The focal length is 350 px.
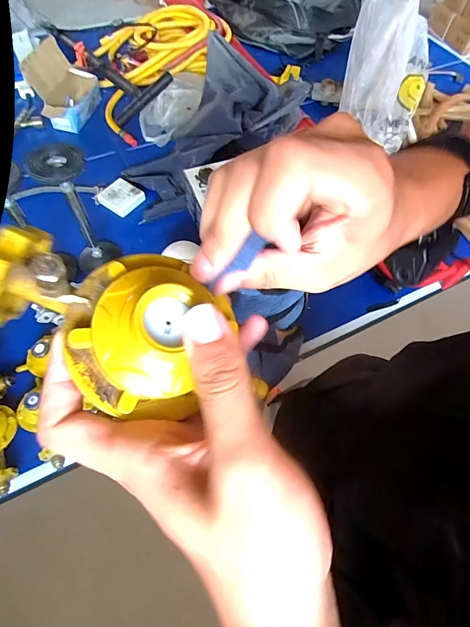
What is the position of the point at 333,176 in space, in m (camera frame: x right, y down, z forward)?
(0.038, -0.053, 0.136)

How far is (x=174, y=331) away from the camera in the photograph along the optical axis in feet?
0.496

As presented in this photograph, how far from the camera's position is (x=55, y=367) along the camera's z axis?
15.8cm

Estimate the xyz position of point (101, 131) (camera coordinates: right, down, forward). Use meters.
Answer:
(-0.425, -0.579, 1.115)

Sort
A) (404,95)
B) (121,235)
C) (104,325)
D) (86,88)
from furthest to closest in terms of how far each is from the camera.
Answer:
(86,88) > (404,95) > (121,235) > (104,325)

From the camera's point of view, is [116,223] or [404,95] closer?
[116,223]

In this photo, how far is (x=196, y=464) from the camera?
139 mm

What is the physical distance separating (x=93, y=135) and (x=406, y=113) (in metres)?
0.960

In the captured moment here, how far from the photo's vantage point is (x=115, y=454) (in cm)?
14.3

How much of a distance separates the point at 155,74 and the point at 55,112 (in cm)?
38.9

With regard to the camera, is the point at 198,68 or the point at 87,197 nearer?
the point at 87,197

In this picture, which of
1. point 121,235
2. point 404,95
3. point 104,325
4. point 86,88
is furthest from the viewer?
point 86,88

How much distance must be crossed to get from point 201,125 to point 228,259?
843 mm

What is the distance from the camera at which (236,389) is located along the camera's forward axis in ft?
0.434

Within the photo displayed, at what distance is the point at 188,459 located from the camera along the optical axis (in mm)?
141

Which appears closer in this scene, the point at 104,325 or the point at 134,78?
the point at 104,325

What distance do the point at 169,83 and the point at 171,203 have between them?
0.465 m

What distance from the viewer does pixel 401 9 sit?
1.005 metres

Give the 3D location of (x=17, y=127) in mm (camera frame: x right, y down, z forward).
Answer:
(-672, -575, 1080)

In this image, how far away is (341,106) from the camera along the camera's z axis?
1113 mm

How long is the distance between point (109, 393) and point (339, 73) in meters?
1.587

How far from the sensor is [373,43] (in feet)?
3.291

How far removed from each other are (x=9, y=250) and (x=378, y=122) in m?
1.166
